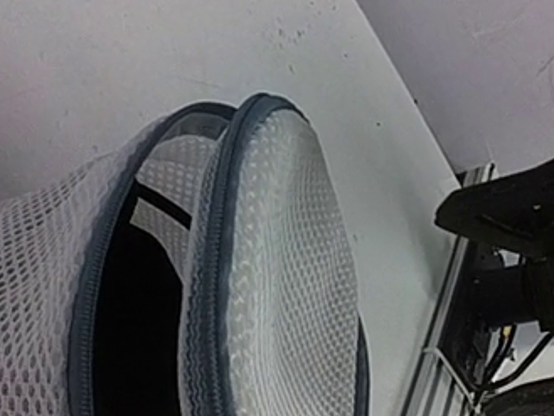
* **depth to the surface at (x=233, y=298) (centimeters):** 10.5
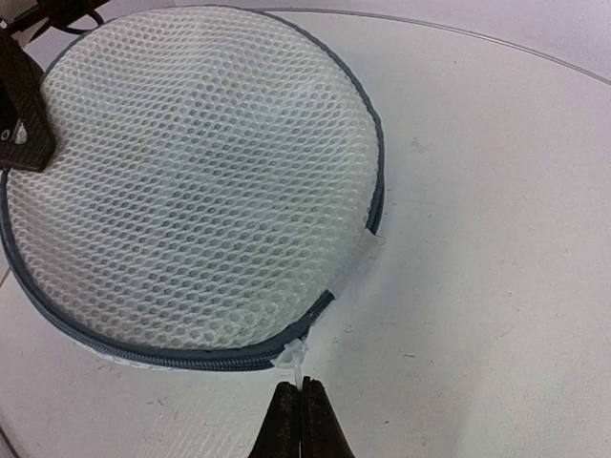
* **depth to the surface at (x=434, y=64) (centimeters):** 34.0
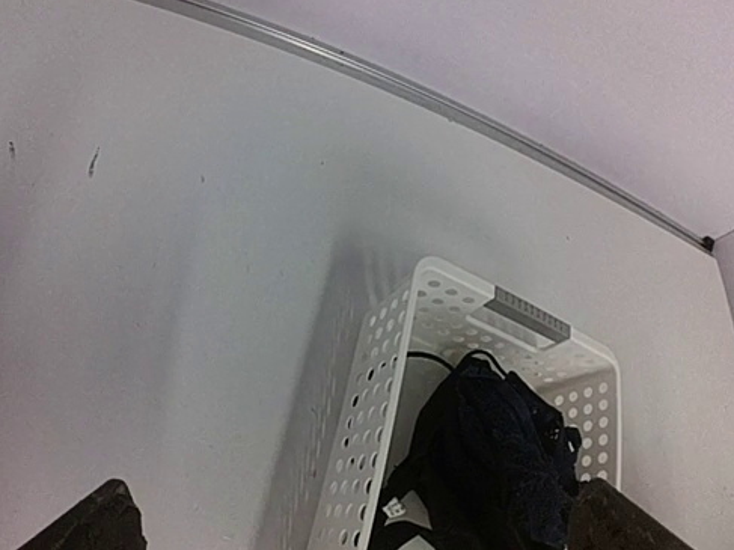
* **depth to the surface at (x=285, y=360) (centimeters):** 33.8
